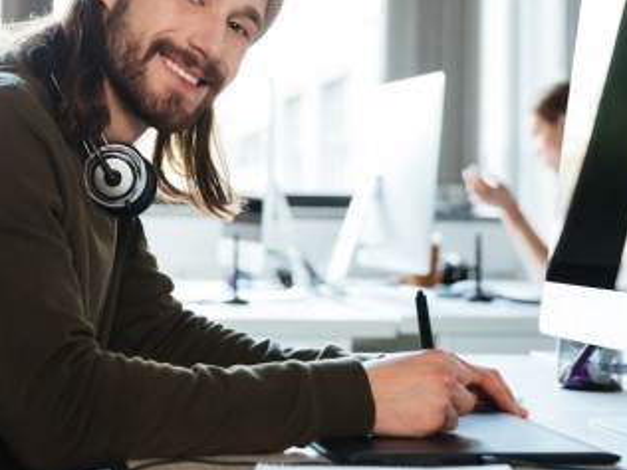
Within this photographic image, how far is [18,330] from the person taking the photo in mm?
1205

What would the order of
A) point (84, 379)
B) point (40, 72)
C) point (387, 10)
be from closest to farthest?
point (84, 379), point (40, 72), point (387, 10)

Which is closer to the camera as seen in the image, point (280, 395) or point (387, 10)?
point (280, 395)

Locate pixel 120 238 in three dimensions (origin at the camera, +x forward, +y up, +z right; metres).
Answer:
(1.75, 0.00, -0.24)

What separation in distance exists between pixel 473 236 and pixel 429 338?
8.92 feet

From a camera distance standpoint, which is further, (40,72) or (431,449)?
(40,72)

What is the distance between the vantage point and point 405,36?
4.33 metres

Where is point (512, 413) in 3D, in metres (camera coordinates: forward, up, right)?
(1.55, -0.19, 0.22)

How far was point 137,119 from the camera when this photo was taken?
5.42 ft

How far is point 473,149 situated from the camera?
4387 millimetres

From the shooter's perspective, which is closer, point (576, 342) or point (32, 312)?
point (32, 312)

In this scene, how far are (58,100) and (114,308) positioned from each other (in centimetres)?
35

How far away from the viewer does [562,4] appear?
4.34 meters

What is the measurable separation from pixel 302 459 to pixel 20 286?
29 centimetres

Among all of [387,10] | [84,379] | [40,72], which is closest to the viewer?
[84,379]

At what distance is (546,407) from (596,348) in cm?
20

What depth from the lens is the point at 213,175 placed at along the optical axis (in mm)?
2024

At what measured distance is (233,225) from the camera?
4.34 m

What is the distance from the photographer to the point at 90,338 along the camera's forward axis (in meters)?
1.24

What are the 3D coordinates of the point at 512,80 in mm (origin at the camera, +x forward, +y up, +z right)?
(4332, 480, 619)

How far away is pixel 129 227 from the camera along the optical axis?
5.73 ft

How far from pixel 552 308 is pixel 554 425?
0.26 metres

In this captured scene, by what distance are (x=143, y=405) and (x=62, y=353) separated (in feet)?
0.28
